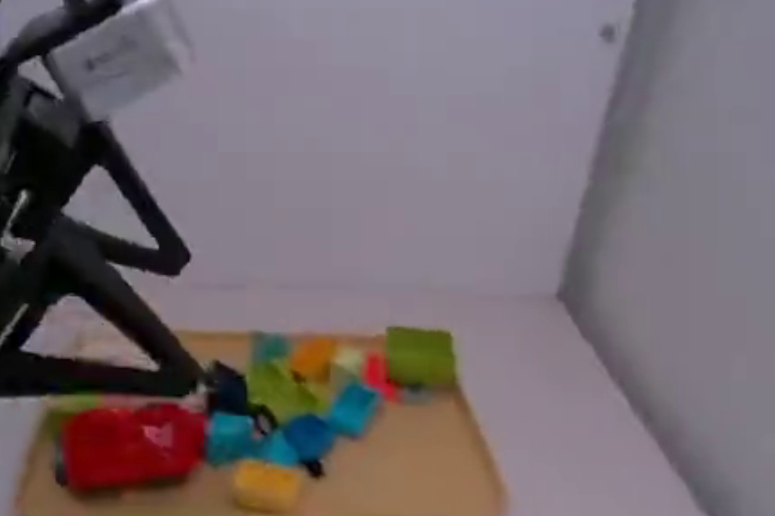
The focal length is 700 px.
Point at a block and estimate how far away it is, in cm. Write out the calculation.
Pixel: (265, 486)
Edge pixels: (235, 481), (299, 496)
Apparent size = √((299 - 235)² + (496 - 481)²) = 66 px
Actual size ≈ 4.9 cm
Depth = focal length × actual size / apparent size = 700 × 4.9 / 66 = 52.0 cm
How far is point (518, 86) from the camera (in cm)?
74.4
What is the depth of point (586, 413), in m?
0.675
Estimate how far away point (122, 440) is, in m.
0.530
